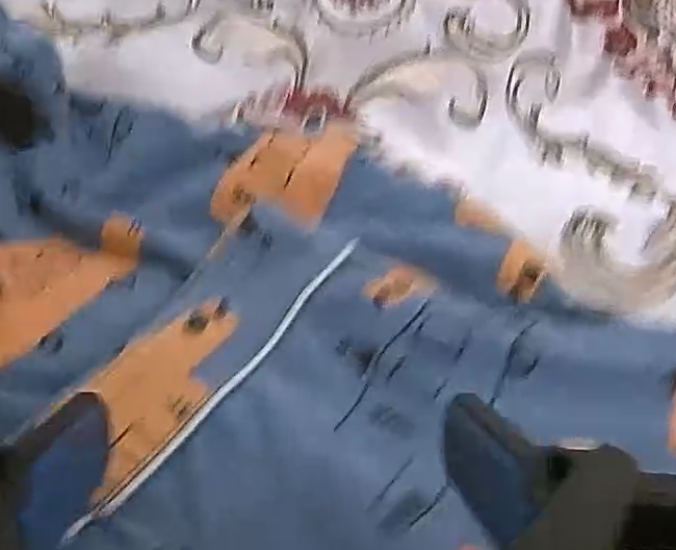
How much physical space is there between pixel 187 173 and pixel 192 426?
0.421 feet

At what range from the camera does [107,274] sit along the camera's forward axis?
10.52 inches

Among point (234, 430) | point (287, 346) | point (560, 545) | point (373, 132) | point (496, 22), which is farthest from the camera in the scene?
point (496, 22)

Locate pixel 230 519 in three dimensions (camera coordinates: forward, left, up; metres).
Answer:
(0.190, 0.026, -0.062)

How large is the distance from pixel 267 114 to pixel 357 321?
157mm

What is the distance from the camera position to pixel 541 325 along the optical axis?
25.2 cm

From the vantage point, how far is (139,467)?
19.7cm

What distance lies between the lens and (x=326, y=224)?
0.29m

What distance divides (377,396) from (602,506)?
0.16 meters

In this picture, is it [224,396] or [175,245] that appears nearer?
[224,396]

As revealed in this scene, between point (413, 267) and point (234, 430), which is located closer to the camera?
point (234, 430)

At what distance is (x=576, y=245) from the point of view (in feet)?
1.00

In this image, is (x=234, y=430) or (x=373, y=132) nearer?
(x=234, y=430)

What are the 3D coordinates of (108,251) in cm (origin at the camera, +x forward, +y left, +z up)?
(27.6, 8.3, 0.8)

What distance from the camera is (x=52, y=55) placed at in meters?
0.31

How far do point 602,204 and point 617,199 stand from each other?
0.033 ft

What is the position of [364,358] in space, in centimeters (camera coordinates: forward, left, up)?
(24.2, -0.8, -2.6)

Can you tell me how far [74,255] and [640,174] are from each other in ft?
0.85

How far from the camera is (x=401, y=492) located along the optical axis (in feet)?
0.66

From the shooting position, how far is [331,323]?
0.25 m

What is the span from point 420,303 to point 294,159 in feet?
0.31

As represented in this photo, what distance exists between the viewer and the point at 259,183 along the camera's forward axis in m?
0.30

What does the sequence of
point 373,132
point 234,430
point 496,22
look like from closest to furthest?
point 234,430 < point 373,132 < point 496,22
